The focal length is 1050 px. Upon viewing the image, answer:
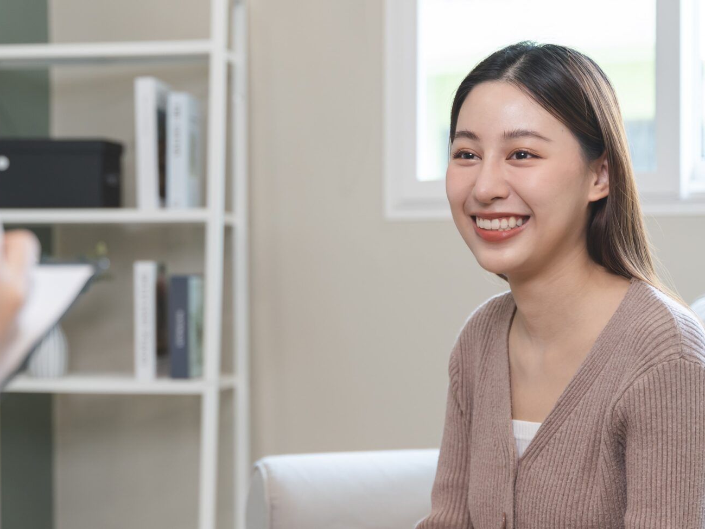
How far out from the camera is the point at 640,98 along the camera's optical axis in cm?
244

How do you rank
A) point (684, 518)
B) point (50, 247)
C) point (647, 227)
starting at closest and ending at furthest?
point (684, 518) → point (647, 227) → point (50, 247)

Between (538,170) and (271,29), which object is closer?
(538,170)

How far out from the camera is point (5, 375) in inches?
18.4

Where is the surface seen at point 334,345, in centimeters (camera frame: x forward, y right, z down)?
(265, -5, 20)

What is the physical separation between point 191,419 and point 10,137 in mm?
885

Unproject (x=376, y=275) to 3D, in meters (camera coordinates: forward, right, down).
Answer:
(2.60, 0.06, 0.03)

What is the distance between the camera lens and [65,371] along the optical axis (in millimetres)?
2728

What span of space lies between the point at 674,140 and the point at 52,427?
5.76 feet

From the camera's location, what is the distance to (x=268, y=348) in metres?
2.70

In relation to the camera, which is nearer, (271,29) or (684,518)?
(684,518)

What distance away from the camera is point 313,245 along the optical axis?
2.65 meters

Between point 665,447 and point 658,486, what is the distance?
43mm

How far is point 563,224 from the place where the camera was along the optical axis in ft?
4.42

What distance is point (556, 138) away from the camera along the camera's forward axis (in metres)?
1.32

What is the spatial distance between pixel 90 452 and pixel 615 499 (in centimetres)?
190

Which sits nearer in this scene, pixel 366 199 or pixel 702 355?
pixel 702 355

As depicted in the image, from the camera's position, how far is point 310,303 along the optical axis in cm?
266

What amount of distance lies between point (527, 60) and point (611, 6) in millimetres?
1195

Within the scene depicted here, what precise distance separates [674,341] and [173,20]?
189 cm

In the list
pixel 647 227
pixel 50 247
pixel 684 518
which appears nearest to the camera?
pixel 684 518

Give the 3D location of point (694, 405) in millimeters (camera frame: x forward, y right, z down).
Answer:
(1188, 375, 155)

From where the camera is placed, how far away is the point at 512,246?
134 centimetres
